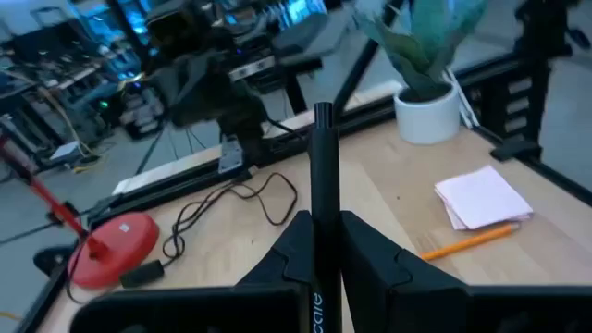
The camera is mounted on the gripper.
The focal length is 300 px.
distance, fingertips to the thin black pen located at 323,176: 1.9 centimeters.
